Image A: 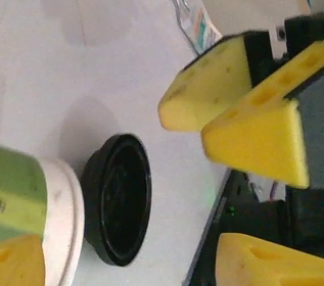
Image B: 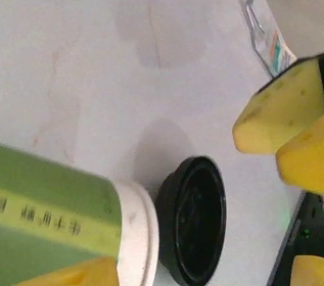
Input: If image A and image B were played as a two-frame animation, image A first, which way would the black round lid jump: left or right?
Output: right
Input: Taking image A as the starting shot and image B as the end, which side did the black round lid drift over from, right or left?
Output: left
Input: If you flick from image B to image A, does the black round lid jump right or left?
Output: left
